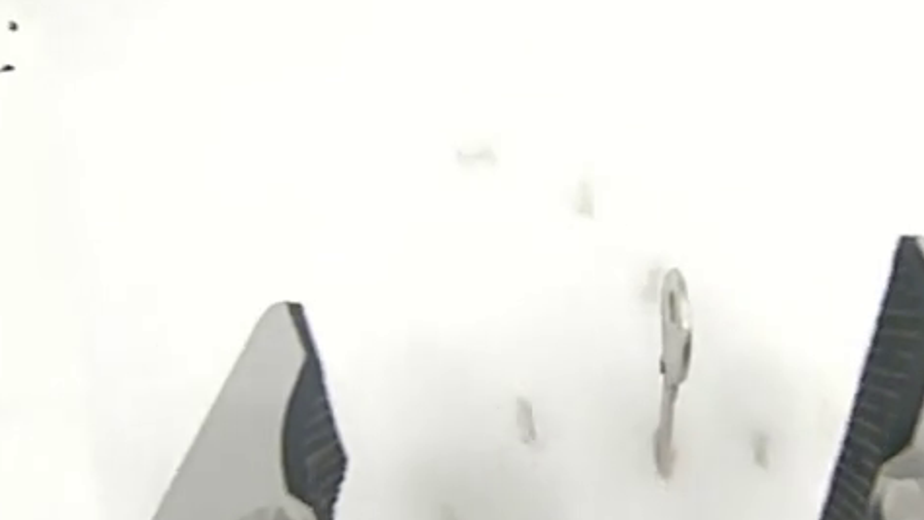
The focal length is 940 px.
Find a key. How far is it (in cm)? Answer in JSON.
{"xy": [675, 285], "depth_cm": 16.8}
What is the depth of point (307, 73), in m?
0.177
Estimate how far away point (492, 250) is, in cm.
17.0
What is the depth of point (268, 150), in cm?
17.4
